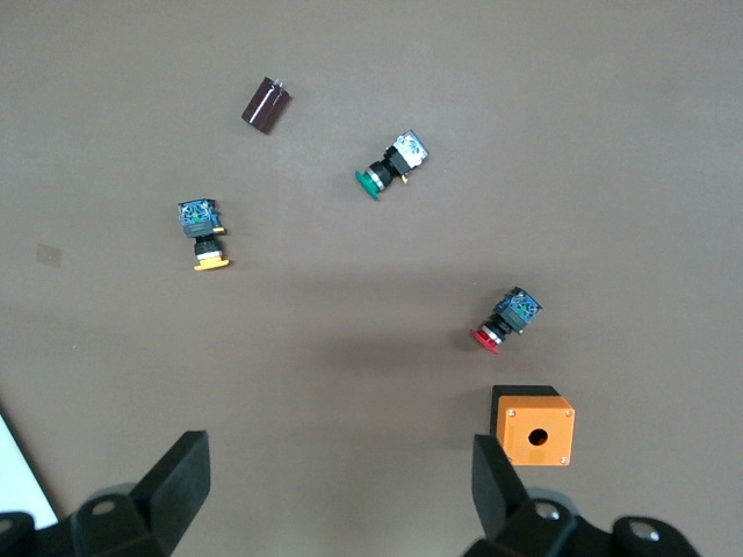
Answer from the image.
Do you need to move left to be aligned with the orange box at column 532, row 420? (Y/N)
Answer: N
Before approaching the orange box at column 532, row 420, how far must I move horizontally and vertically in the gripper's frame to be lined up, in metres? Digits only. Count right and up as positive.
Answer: [0.191, -0.136]
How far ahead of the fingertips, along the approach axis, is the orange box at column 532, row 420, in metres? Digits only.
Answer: 0.323
